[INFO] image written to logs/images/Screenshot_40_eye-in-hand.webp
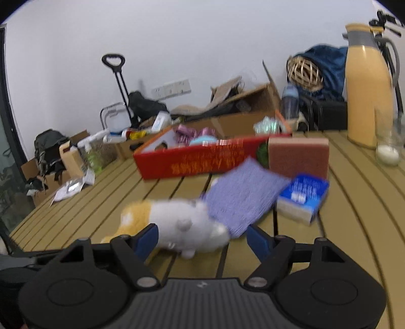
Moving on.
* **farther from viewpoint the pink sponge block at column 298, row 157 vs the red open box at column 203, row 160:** red open box
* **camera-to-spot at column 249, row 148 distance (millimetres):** 319
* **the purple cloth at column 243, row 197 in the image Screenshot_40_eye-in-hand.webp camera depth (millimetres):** 245
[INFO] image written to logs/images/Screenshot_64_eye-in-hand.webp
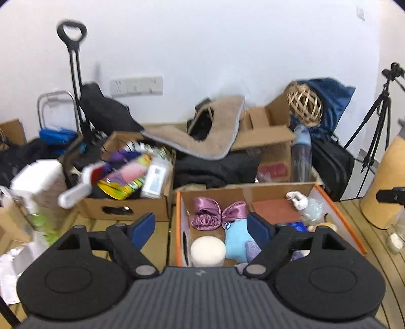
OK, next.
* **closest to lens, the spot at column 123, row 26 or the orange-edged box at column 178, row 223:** orange-edged box at column 178, row 223
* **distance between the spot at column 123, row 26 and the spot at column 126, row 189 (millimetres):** 765
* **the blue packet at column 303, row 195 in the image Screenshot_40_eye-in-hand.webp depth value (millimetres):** 213
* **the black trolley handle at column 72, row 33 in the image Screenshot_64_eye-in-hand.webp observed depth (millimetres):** 562
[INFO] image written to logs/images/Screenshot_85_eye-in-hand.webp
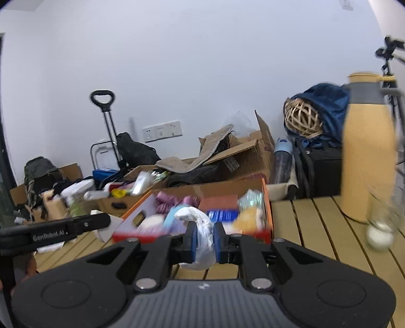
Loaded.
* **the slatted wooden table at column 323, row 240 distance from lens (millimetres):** 305
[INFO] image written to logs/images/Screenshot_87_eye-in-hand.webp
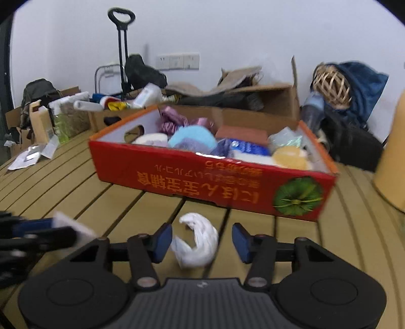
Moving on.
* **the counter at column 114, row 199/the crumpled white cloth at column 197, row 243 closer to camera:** crumpled white cloth
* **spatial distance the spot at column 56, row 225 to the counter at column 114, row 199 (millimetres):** 106
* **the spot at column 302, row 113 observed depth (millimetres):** 481
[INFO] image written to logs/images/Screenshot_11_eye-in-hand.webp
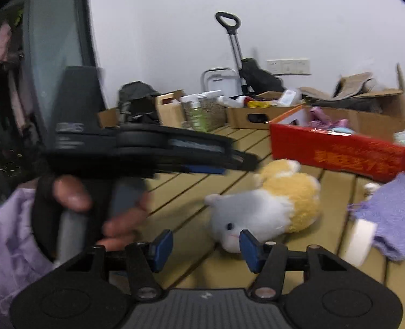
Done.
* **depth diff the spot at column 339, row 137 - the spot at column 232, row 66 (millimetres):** -932
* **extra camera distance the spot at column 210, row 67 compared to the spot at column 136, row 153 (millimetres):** 1187
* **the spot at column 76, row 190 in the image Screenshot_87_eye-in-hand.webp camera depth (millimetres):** 251
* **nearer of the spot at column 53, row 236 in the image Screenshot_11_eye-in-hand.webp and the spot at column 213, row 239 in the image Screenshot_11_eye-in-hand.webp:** spot at column 53, row 236 in the image Screenshot_11_eye-in-hand.webp
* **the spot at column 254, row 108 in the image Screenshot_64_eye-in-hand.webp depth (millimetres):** 772
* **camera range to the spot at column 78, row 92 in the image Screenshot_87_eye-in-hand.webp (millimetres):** 1099
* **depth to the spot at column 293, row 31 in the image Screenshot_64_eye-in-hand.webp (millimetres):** 659
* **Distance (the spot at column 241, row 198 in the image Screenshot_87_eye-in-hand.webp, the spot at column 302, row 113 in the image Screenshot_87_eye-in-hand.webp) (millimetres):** 431
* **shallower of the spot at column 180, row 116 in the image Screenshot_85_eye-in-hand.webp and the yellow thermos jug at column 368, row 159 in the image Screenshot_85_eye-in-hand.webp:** yellow thermos jug at column 368, row 159 in the image Screenshot_85_eye-in-hand.webp
